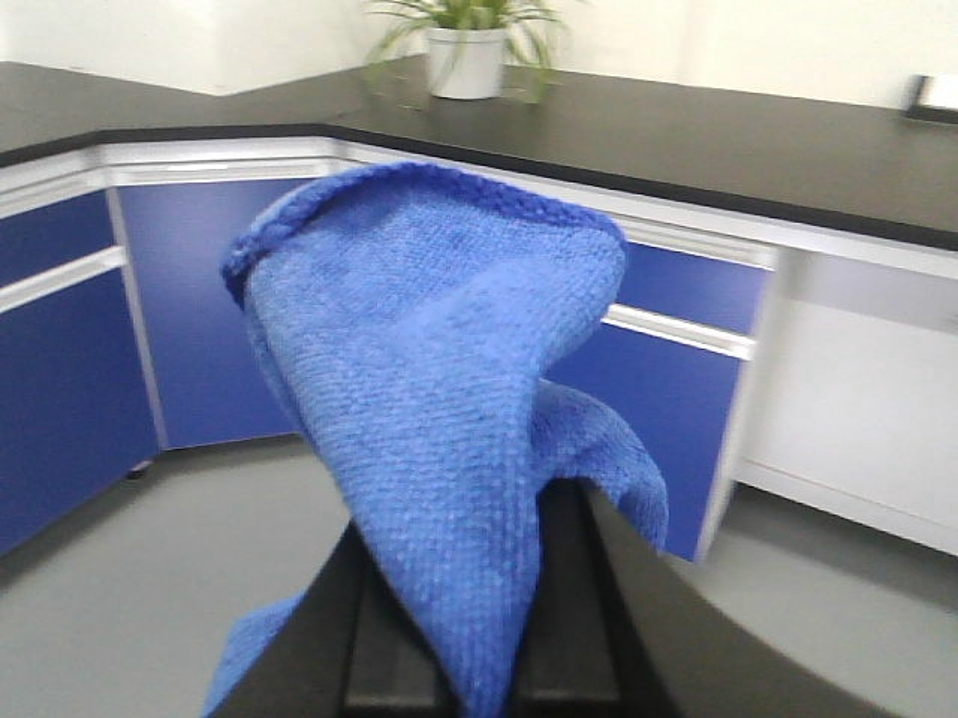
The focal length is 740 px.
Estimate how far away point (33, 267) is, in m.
1.21
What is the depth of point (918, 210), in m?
0.95
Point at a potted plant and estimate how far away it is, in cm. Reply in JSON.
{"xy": [470, 33], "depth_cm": 138.1}
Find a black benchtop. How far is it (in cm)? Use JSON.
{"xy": [865, 171], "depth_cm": 108.7}
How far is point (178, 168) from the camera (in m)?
1.29
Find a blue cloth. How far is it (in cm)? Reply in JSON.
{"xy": [413, 295], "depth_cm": 11.4}
